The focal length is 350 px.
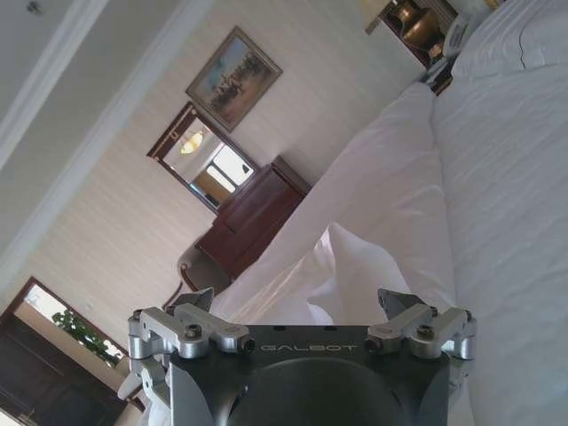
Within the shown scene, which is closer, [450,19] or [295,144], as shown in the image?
[450,19]

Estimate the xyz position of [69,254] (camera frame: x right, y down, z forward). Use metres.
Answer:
(-2.487, 0.458, 4.078)

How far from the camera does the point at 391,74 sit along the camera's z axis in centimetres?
316.1

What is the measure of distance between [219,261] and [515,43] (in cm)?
289.1

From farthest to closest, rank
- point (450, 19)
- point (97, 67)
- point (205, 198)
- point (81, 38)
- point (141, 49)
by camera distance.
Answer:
point (205, 198)
point (141, 49)
point (97, 67)
point (81, 38)
point (450, 19)

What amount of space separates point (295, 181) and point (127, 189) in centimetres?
188.7

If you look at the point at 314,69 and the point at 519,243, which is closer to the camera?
the point at 519,243

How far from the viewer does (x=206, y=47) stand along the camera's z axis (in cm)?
325.4

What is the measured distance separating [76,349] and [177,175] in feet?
10.197

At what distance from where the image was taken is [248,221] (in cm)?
324.1

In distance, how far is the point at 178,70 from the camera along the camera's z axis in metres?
3.341

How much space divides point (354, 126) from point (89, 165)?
279.9cm

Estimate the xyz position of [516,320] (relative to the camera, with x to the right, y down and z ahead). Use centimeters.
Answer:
(23.6, 10.6, 34.7)

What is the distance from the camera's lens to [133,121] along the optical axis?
11.584 feet

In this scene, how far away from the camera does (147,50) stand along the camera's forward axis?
3231 mm

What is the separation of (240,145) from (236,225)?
83.7 cm

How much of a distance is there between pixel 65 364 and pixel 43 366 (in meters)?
0.251

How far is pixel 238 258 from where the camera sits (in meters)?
3.366

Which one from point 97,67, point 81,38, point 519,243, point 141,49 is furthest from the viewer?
point 141,49

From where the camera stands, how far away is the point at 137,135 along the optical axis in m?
3.573

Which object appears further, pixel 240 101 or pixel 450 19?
pixel 240 101

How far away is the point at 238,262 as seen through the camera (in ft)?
11.077

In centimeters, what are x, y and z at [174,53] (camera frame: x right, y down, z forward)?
(-101.1, -154.5, 330.0)
